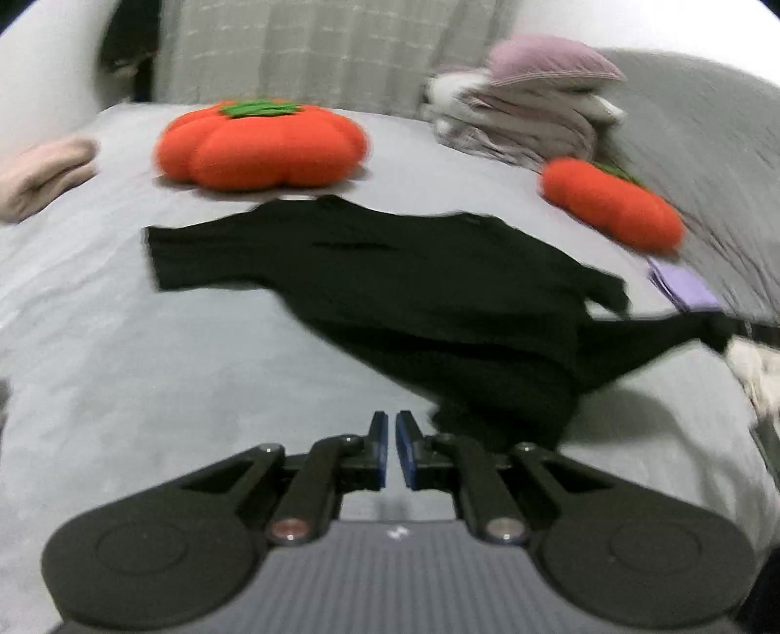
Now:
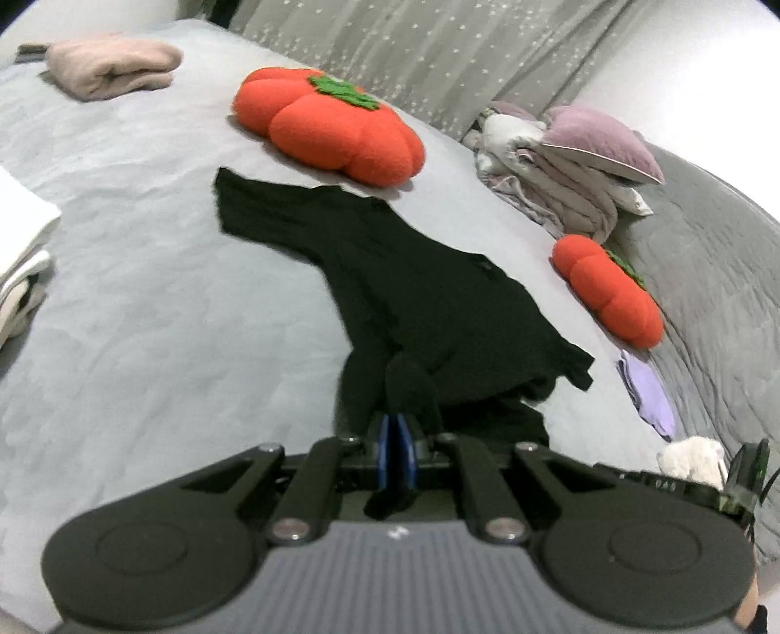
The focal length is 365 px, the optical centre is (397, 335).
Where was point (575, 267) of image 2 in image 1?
[569, 193]
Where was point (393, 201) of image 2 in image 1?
[346, 193]
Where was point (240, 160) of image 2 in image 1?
[170, 214]
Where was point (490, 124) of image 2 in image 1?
[435, 90]
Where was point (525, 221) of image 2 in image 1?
[501, 166]
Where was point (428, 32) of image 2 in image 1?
[342, 29]
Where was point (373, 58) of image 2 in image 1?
[301, 74]
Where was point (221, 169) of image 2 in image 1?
[148, 230]
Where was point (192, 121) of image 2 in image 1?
[121, 197]
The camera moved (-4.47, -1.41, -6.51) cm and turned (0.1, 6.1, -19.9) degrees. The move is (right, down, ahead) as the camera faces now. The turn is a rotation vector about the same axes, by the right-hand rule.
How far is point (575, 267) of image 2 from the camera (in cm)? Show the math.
Match in image 1: (569, 193)
Lens distortion: too large to triangulate
Estimated depth ≈ 79.9 cm
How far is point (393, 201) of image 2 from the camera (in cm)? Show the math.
Match in image 1: (346, 193)
Lens distortion: too large to triangulate
Estimated depth ≈ 60.3 cm
